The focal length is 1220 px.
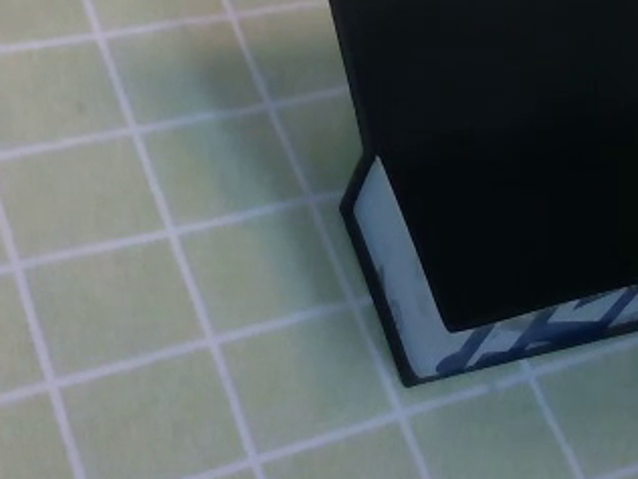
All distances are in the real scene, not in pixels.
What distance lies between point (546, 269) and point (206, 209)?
11.1cm

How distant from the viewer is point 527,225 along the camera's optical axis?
367 millimetres

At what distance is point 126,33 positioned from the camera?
423 mm

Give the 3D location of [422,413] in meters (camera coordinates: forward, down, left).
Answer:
(0.372, 0.053, -0.032)

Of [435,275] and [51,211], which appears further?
[51,211]

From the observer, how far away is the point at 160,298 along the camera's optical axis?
0.38 metres

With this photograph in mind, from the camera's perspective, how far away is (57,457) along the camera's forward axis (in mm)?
346

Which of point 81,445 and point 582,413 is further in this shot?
point 582,413

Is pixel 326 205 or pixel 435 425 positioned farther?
pixel 326 205

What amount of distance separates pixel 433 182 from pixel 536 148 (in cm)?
3.7

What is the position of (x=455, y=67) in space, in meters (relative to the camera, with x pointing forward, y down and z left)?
(0.377, -0.054, -0.042)

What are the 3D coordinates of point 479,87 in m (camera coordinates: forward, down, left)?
(0.378, -0.048, -0.050)

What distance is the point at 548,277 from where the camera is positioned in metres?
0.36

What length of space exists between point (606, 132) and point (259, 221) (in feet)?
0.38

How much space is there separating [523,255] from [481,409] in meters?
0.05

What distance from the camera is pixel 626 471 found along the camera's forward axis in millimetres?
374

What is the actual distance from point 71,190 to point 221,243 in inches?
1.94

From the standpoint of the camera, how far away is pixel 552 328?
37.3cm

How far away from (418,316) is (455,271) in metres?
0.02

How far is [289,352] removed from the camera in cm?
37.4

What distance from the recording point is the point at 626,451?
37.8 centimetres
